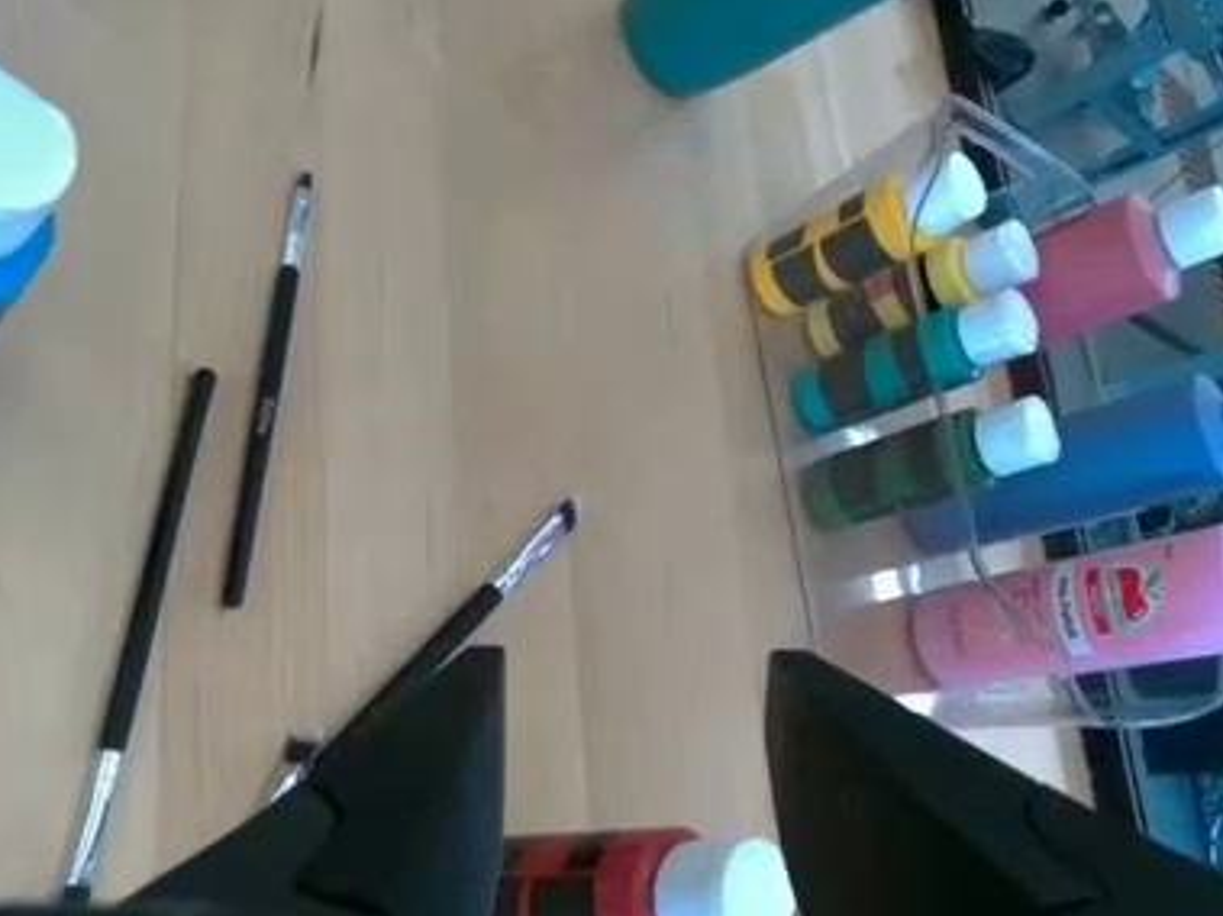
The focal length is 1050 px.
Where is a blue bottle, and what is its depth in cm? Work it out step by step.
Position in the image: (1160, 446)
Edge pixels: (1091, 408), (1118, 514)
Apparent span = sqrt((1118 - 1091)^2 + (514 - 408)^2) = 109 px
Physical span ≈ 4.7 cm
Distance = focal length * physical span / apparent span = 1050 * 4.7 / 109 = 45.3 cm
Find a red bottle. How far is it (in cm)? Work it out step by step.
Position in the image: (1118, 253)
Edge pixels: (1110, 201), (1150, 307)
Apparent span = sqrt((1150 - 1110)^2 + (307 - 201)^2) = 113 px
Physical span ≈ 4.7 cm
Distance = focal length * physical span / apparent span = 1050 * 4.7 / 113 = 43.7 cm
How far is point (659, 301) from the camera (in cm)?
43.5
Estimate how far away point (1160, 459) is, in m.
0.430
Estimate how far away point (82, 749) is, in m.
0.244
